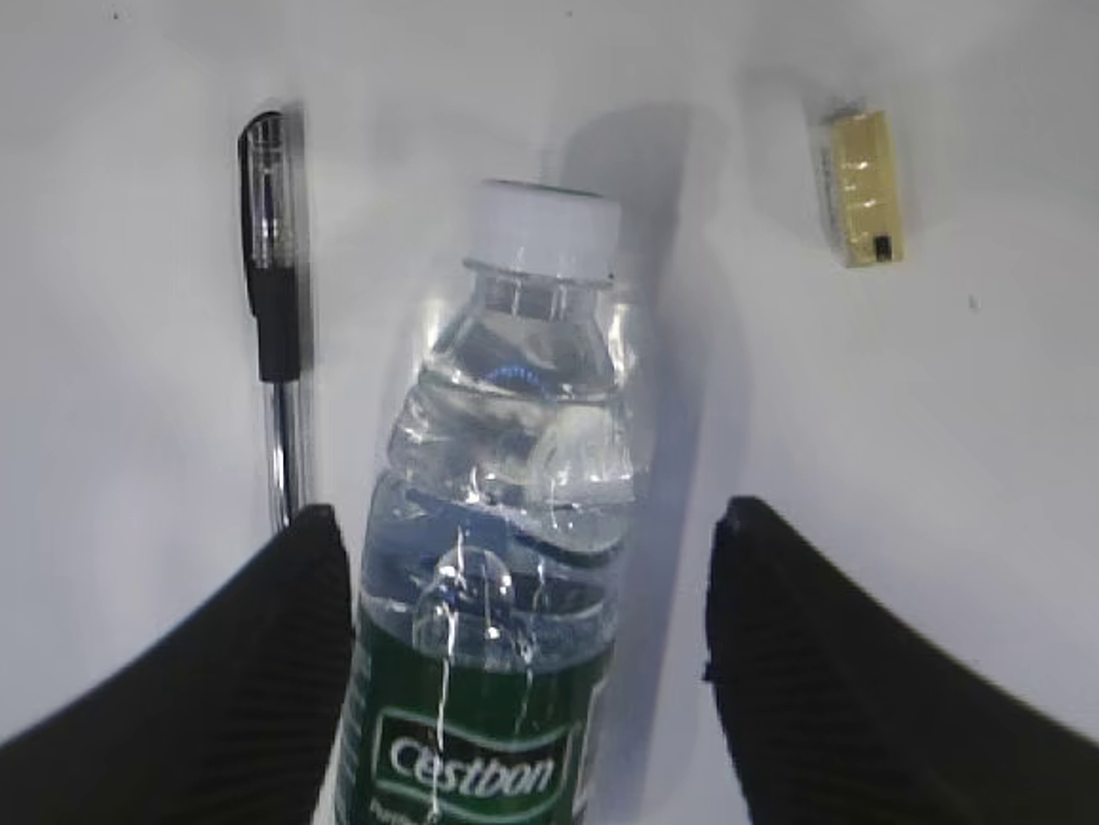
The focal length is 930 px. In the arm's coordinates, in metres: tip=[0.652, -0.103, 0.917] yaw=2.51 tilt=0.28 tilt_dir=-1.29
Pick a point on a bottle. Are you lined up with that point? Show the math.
Bottle: at (499, 578)
Going straight down, the gripper lands at: (606, 342)
Error right in the picture ~ -0.018 m
Error up in the picture ~ -0.043 m
Picture right, in the arm's axes = (cos(yaw), sin(yaw)) = (cos(2.51), sin(2.51)) = (-0.807, 0.590)
Picture up, in the arm's axes = (-sin(yaw), cos(yaw)) = (-0.590, -0.807)
Move = error right * picture right + error up * picture up = -0.018 * (-0.807, 0.590) + (-0.043) * (-0.590, -0.807) = (0.040, 0.024) m
Goal = tip + move = (0.652, -0.103) + (0.040, 0.024) = (0.692, -0.079) m
Length of the move = sqrt(0.040**2 + 0.024**2) = 0.047 m
Lined up (within 0.02 m)? 0.047 >= 0.02, so no
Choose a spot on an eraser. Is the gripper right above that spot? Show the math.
Eraser: at (864, 189)
Going straight down, the gripper lands at: (606, 342)
Error right in the picture ~ 0.053 m
Error up in the picture ~ 0.035 m
Picture right, in the arm's axes = (cos(yaw), sin(yaw)) = (cos(2.51), sin(2.51)) = (-0.807, 0.590)
Picture up, in the arm's axes = (-sin(yaw), cos(yaw)) = (-0.590, -0.807)
Move = error right * picture right + error up * picture up = 0.053 * (-0.807, 0.590) + 0.035 * (-0.590, -0.807) = (-0.063, 0.003) m
Goal = tip + move = (0.652, -0.103) + (-0.063, 0.003) = (0.589, -0.100) m
Length of the move = sqrt((-0.063)**2 + 0.003**2) = 0.063 m
Lined up (within 0.02 m)? 0.063 >= 0.02, so no
